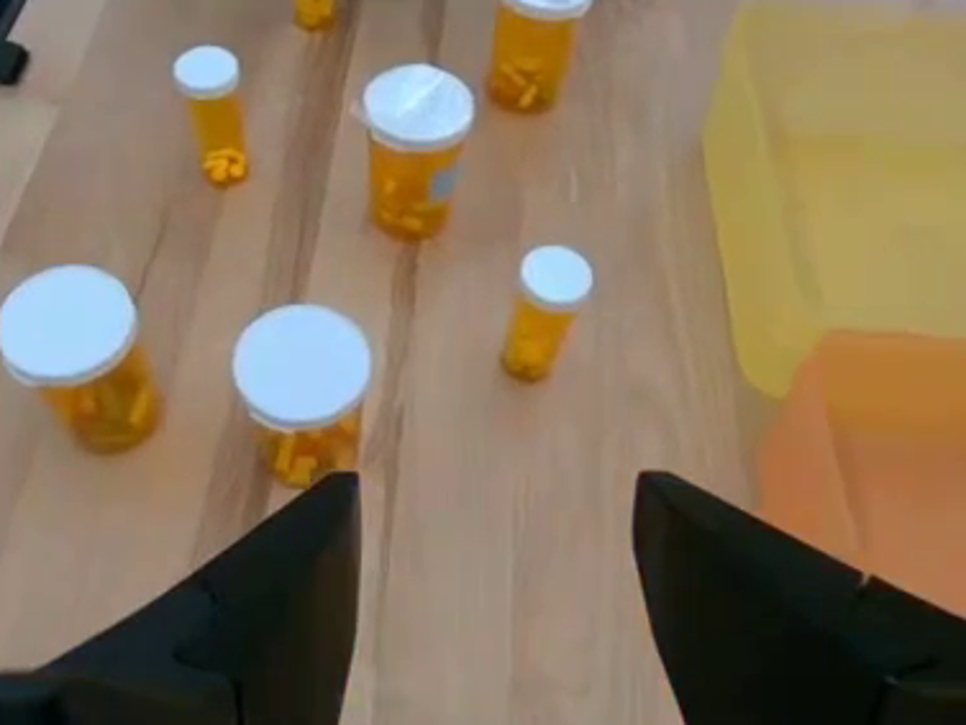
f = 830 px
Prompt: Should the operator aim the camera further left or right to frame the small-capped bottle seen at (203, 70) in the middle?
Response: left

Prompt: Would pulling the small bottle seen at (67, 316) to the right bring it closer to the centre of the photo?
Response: yes

